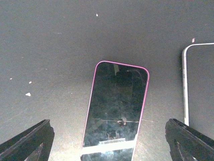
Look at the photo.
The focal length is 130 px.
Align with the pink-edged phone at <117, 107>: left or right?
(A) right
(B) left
(A) right
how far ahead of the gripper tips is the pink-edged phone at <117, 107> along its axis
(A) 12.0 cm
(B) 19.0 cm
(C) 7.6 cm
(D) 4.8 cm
(C) 7.6 cm
